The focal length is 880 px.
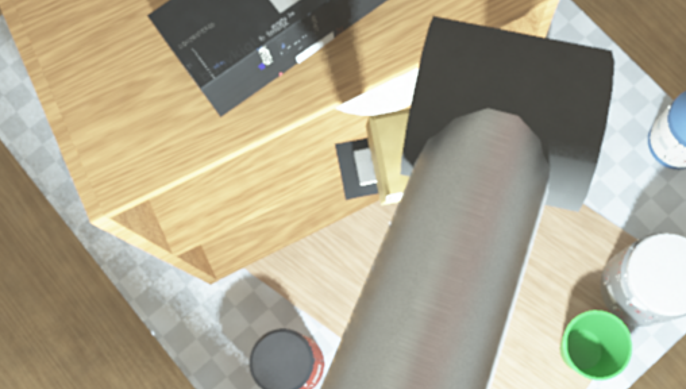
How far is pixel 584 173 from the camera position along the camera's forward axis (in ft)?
1.15

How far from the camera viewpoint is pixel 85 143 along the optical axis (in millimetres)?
665

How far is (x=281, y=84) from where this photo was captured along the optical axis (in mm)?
663

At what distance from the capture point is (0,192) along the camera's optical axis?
187.2 cm

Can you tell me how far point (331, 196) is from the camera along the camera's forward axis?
1.04 meters

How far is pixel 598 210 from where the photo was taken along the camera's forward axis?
101.9 centimetres

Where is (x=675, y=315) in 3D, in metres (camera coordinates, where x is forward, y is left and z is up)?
(0.875, -0.335, -0.122)

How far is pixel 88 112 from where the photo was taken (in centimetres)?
67.0

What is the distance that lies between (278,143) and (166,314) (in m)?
0.29

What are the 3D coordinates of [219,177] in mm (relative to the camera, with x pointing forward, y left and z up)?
(851, 119, 17)

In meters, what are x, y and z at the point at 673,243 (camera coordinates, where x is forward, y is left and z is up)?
(0.874, -0.333, -0.050)

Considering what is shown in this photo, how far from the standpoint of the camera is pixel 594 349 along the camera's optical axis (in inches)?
38.57

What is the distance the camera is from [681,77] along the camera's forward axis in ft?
5.95
